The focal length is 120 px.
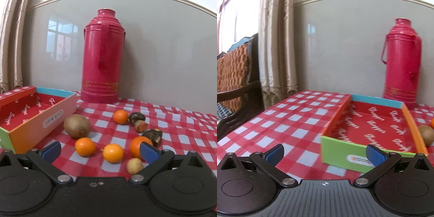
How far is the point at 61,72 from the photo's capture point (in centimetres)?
61.1

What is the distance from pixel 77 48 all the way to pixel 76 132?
1.569 ft

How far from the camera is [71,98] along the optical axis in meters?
0.327

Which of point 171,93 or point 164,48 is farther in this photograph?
point 171,93

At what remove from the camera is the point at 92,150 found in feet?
0.654

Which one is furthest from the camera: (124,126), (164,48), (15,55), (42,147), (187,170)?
(15,55)

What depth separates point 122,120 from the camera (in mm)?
318

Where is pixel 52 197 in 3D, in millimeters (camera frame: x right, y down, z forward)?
(-23, 38, 39)

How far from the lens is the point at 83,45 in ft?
1.776

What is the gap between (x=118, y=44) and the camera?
396 mm

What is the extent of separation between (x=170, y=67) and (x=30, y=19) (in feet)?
2.893

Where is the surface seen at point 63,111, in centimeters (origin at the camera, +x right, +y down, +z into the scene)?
(-11.2, 0.8, 29.7)

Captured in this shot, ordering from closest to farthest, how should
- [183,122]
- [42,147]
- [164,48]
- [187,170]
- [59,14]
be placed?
[187,170], [42,147], [183,122], [164,48], [59,14]

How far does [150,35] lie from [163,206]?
0.584 metres

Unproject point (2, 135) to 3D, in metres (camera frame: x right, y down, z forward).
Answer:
(-0.171, 0.042, 0.144)

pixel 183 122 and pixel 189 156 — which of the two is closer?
pixel 189 156

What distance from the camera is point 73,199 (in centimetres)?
4.0

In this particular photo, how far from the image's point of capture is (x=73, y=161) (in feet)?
0.624

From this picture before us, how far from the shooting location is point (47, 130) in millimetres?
237

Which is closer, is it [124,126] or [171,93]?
[124,126]

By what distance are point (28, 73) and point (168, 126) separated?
81.1cm

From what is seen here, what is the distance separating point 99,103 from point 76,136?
20.9 cm

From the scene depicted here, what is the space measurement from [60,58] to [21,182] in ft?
2.168
